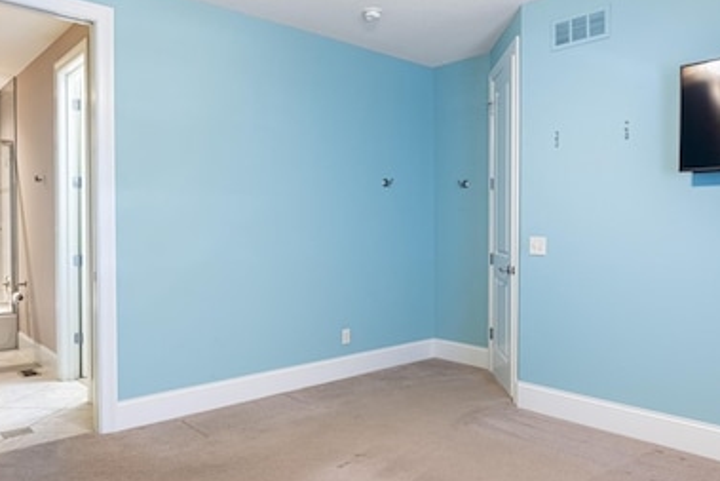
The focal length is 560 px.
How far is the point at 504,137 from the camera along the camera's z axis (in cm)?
405

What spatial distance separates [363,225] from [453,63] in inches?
65.4

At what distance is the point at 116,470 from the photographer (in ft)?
9.47

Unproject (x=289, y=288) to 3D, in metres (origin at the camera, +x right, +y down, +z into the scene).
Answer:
(-0.50, 0.35, 4.19)

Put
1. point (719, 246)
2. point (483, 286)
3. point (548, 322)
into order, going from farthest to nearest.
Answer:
point (483, 286)
point (548, 322)
point (719, 246)

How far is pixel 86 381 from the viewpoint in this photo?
459cm

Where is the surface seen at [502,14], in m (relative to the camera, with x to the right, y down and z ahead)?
(0.97, -1.53, 3.72)

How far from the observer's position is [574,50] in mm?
3290

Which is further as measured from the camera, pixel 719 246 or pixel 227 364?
pixel 227 364

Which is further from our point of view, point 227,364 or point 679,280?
point 227,364

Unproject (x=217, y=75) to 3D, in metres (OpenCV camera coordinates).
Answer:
(-0.92, -1.09, 3.79)

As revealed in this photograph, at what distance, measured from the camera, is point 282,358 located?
4.14m

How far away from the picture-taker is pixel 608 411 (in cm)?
315

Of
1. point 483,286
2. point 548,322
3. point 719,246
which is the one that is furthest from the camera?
point 483,286

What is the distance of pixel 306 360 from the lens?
4.27m

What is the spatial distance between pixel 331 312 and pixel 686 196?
8.66 ft

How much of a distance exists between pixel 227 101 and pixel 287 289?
137 cm

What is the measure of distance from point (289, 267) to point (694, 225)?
2.67m

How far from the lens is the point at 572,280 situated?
335 centimetres

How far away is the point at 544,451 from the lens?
292cm

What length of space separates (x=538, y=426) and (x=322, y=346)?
5.77 feet

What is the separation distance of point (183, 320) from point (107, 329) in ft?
1.46

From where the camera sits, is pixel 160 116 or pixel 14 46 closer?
pixel 160 116
